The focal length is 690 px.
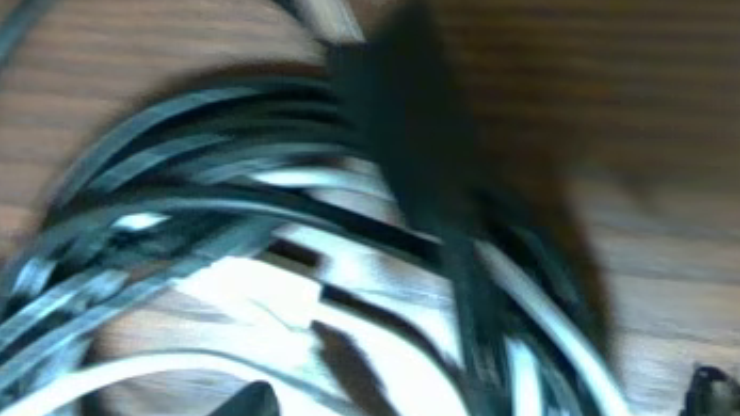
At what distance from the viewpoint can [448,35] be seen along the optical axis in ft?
0.412

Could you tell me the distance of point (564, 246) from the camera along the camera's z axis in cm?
12.9

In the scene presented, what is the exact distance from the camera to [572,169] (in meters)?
0.126

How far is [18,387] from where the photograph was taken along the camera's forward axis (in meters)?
0.140

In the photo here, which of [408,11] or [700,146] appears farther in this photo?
[700,146]

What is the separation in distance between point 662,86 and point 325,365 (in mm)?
85

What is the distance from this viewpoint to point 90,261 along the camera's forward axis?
0.135m

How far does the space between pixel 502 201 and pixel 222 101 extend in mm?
55

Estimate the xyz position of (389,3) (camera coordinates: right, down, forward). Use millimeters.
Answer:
(2, -23, 79)

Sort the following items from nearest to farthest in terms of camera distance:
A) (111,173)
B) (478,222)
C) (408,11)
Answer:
(408,11) → (478,222) → (111,173)

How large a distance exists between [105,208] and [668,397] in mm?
112

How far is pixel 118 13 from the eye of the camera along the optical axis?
0.451ft

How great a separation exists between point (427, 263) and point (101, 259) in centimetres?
6.0

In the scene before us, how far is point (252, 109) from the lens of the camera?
5.18 inches

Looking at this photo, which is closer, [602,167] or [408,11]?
[408,11]

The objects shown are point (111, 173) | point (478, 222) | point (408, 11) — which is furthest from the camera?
point (111, 173)

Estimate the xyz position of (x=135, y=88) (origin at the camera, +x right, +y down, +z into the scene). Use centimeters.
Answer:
(-4.4, -2.3, 14.0)

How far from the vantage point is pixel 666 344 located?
5.08 inches

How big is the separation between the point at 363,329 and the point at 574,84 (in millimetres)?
62

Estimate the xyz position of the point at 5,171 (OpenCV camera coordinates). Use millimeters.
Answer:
(-72, -7, 149)

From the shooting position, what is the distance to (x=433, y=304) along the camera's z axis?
13.7 centimetres

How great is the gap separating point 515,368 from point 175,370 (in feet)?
0.226

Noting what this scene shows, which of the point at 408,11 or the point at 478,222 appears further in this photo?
the point at 478,222
